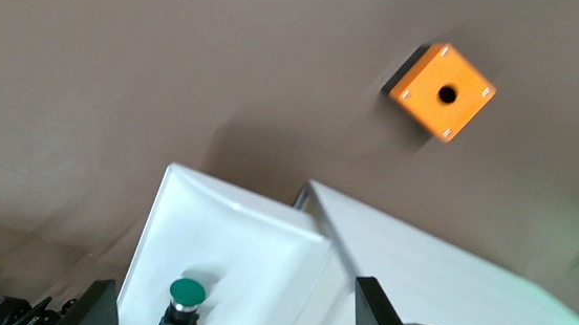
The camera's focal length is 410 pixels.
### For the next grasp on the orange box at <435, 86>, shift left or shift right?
It's right for the orange box at <435, 86>.

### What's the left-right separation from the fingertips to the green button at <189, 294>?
For the green button at <189, 294>: 6.2 centimeters to the left.

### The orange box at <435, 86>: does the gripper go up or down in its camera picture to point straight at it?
Up.

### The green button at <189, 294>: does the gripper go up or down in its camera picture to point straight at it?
Down, in the image.

